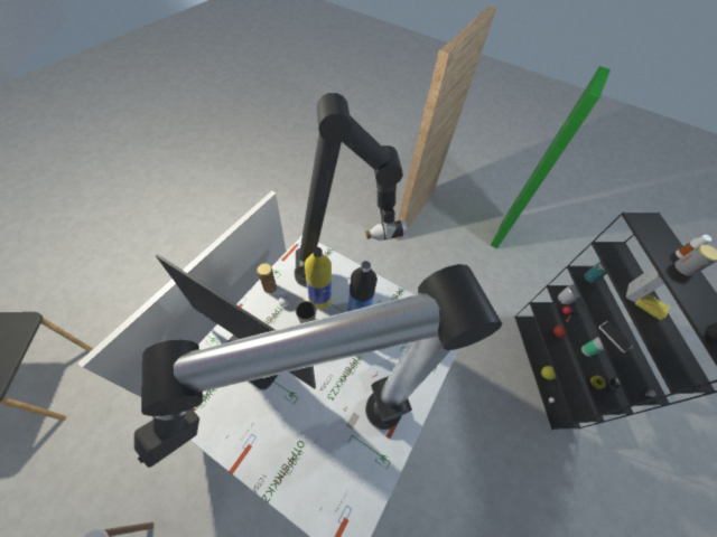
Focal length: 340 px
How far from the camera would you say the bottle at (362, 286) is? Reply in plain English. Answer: In this image, the depth of the bottle at (362, 286) is roughly 107.3 cm.
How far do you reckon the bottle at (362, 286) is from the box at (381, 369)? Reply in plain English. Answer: A string stretched from the bottle at (362, 286) to the box at (381, 369) would measure 30.1 cm.
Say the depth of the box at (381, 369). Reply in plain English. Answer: Seen from the camera, the box at (381, 369) lies at a depth of 115.2 cm.
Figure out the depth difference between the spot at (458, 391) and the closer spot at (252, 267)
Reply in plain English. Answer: The difference in camera distance, the spot at (458, 391) minus the spot at (252, 267), is 55.0 cm.
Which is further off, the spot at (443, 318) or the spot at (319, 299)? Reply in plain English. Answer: Of the spot at (443, 318) and the spot at (319, 299), the one farther from the camera is the spot at (319, 299).
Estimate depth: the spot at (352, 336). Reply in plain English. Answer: The z-distance from the camera to the spot at (352, 336) is 50.1 cm.
